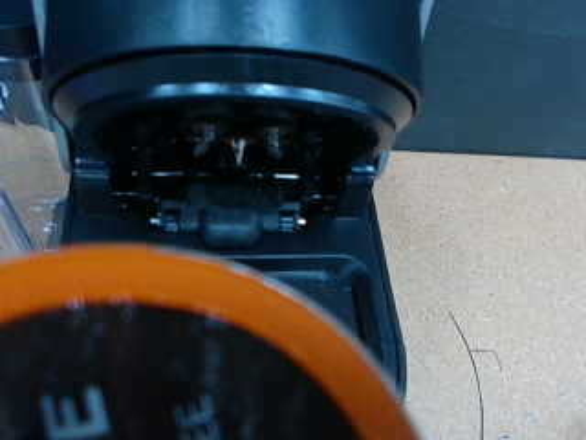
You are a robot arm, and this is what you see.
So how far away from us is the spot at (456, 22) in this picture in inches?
18.2
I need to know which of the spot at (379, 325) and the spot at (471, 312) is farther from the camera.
spot at (471, 312)
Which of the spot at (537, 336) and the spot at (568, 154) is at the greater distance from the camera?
spot at (568, 154)
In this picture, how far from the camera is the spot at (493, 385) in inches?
19.2
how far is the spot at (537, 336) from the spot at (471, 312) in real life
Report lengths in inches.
2.5
